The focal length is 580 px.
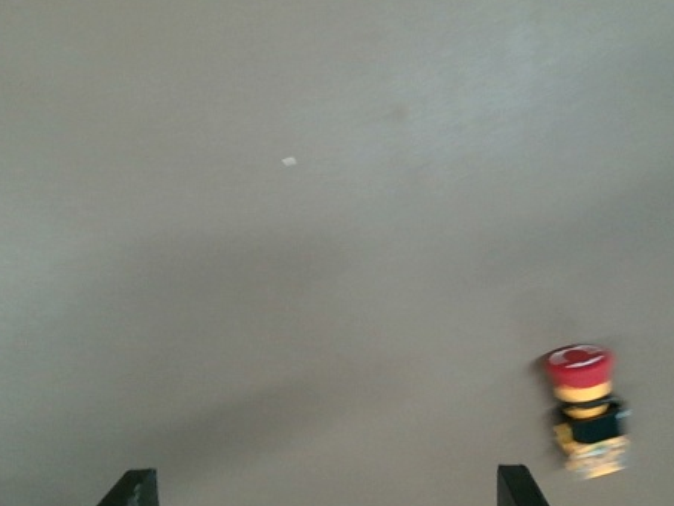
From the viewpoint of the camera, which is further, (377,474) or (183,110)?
(377,474)

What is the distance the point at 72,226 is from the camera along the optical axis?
0.34m

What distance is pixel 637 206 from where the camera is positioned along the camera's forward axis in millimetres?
357

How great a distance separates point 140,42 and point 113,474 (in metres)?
0.26

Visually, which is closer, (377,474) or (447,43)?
(447,43)

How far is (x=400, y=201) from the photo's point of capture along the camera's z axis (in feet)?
1.15

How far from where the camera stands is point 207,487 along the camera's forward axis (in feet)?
1.19

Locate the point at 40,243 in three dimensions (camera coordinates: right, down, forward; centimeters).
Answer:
(-17.2, -0.5, 34.2)

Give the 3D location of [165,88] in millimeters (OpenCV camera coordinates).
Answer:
(-98, -94, 336)

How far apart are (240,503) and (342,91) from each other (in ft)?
0.86

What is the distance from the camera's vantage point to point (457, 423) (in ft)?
1.20

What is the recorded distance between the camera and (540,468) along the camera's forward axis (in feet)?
1.22

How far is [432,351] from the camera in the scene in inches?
14.16

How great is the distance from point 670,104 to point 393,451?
0.28 meters

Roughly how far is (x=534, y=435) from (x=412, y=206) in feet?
0.56

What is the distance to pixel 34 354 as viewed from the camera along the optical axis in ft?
1.14

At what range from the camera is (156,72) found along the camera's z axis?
1.100 feet

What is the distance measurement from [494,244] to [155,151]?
211 millimetres

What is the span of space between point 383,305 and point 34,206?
0.21 m

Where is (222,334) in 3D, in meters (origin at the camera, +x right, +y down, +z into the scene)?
(-0.069, 0.049, 0.352)
